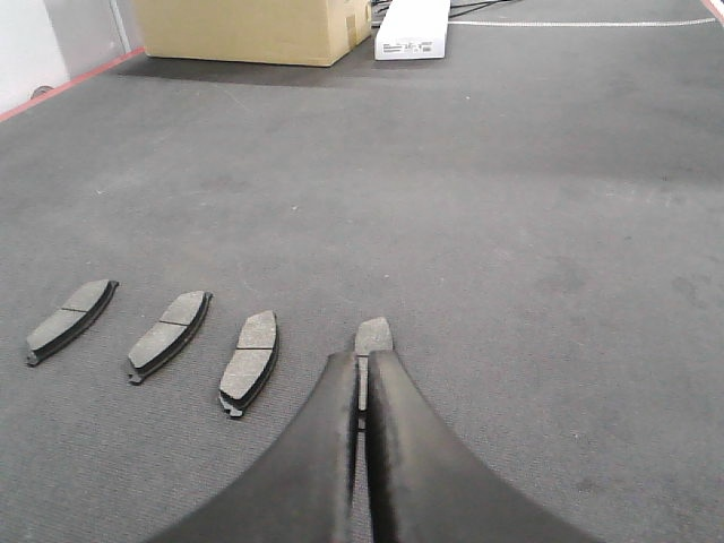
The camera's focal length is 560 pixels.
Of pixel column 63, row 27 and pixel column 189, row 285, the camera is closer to pixel column 189, row 285.
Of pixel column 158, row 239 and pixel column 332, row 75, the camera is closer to pixel column 158, row 239.
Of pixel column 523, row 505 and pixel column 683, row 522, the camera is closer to pixel column 523, row 505.
